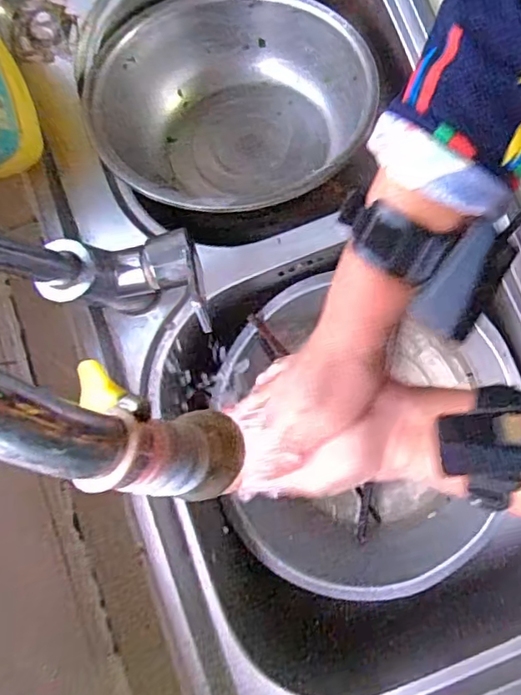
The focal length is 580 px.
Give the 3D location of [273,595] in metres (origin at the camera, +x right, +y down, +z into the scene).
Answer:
(0.025, 0.224, 0.599)

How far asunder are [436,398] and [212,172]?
36.9cm

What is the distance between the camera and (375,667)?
1.769ft

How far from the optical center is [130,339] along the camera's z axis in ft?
1.801

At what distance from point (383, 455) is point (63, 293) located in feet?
0.818

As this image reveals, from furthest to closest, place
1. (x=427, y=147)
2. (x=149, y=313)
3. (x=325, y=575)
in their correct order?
(x=325, y=575) > (x=149, y=313) > (x=427, y=147)

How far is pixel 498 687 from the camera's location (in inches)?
18.95

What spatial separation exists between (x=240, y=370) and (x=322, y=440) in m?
0.239

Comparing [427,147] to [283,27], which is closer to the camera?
[427,147]

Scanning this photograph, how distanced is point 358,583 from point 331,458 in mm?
279

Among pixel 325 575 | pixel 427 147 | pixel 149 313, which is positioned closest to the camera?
pixel 427 147

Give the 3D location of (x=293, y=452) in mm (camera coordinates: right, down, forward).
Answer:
(26, 60, 372)

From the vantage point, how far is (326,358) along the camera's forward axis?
357mm

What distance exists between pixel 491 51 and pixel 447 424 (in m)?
0.196

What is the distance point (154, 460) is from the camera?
247 mm

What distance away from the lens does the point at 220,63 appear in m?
0.628

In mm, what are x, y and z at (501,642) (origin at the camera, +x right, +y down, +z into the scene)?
(208, 242, 497)

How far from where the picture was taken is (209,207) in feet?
1.624

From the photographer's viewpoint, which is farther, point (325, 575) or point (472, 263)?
point (325, 575)

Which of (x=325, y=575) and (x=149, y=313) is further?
(x=325, y=575)

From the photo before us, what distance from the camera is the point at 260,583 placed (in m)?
0.605

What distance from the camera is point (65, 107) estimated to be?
1.960 ft

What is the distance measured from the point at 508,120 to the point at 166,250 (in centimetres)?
28.0
